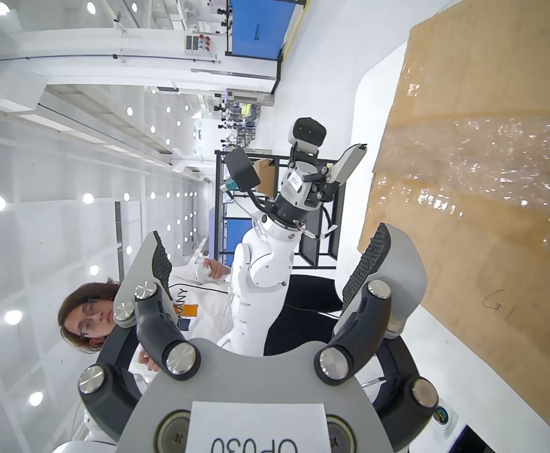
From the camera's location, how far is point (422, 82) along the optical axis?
16.3 centimetres

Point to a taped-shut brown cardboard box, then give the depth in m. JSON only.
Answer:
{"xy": [469, 141], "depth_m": 0.130}

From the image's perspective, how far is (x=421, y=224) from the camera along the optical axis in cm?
17.3

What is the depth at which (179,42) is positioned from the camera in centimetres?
336.7

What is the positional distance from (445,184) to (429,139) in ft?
0.134

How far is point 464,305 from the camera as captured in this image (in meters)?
0.136

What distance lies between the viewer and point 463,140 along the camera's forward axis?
13.4cm

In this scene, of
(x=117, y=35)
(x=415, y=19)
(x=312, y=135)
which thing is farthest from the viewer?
(x=117, y=35)

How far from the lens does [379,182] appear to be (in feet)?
0.720

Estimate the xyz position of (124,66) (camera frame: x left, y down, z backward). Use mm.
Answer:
(2309, -2529, -3315)

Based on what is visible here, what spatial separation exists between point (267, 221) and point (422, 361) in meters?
0.351

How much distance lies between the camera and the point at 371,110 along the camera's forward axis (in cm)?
46.7

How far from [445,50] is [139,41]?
15.341ft

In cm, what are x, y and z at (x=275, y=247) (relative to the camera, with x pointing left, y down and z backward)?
(-1.9, 5.0, -34.5)

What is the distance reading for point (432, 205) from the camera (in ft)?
0.531

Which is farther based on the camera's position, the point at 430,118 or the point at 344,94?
the point at 344,94

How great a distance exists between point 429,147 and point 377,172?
0.062 meters

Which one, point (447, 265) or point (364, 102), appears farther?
point (364, 102)
